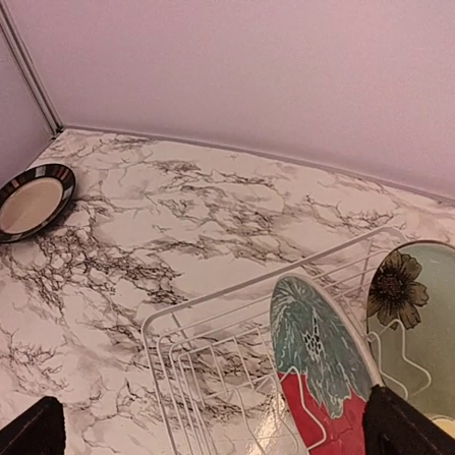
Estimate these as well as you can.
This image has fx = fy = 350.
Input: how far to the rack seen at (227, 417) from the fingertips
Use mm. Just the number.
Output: 326
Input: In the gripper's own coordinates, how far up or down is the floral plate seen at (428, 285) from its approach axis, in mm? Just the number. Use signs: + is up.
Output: -84
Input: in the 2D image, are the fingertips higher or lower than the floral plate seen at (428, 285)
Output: lower
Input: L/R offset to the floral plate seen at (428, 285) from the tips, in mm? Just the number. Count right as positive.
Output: 219
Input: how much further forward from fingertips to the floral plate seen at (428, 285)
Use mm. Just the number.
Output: 189
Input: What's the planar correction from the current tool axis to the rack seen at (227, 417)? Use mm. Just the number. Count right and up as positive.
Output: 22, -265
